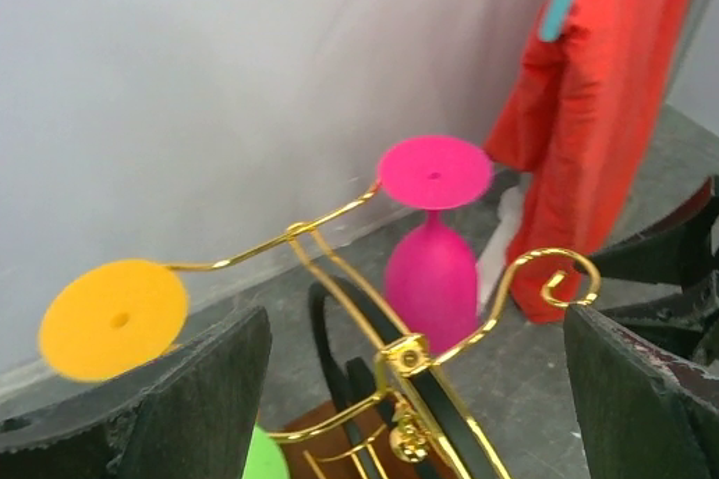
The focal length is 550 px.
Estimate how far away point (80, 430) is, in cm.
6.9
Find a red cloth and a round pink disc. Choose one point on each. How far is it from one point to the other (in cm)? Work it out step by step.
Red cloth: pixel (576, 124), depth ≈ 39.0 cm
Round pink disc: pixel (434, 173), depth ≈ 36.4 cm
Gap across the image ≈ 11.0 cm
Depth gap = 39.0 - 36.4 = 2.6 cm
Straight-line distance = √(gap across the image² + depth gap²) = √(11.0² + 2.6²) = 11.3 cm
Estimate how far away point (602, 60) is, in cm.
35.4
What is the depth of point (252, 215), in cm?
56.2
